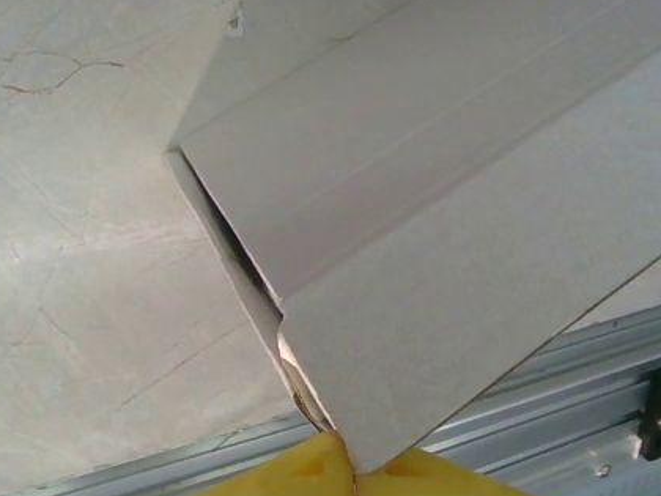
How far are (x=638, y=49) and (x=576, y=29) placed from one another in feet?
0.071

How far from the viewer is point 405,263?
91 millimetres

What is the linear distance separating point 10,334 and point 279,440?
0.400 feet

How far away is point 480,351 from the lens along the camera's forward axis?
0.292ft

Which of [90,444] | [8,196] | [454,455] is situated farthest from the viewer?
[454,455]

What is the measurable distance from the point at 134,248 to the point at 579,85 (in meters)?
0.159

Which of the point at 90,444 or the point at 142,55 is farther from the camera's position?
the point at 90,444

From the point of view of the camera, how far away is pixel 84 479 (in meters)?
0.246

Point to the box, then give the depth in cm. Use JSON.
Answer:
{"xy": [534, 156], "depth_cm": 9.4}

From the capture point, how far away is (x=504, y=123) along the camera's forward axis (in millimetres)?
102

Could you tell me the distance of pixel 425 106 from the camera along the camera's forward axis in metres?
0.123

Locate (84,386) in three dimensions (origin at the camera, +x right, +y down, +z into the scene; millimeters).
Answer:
(-89, 50, 228)

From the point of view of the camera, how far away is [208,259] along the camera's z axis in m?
0.226

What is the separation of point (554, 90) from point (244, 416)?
20.1 cm

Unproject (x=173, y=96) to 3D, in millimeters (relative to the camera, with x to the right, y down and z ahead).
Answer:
(-50, -48, 197)

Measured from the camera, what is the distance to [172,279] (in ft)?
0.735

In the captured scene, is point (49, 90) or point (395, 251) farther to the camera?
point (49, 90)

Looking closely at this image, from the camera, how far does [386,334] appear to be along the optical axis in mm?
89
